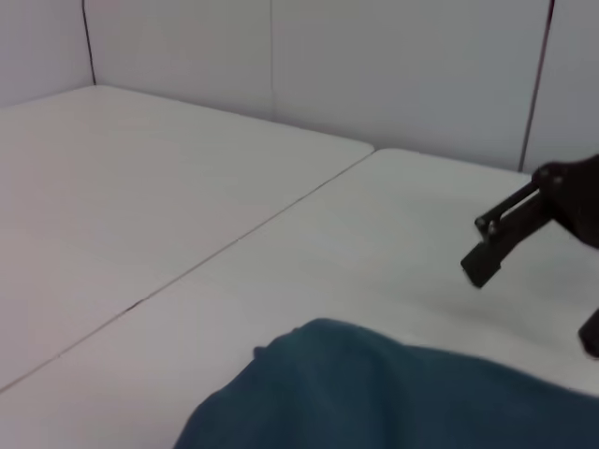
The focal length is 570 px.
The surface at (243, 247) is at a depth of 0.532 m.
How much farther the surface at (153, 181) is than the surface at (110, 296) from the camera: 0.209 m.
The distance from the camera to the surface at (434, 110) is 0.755 m.
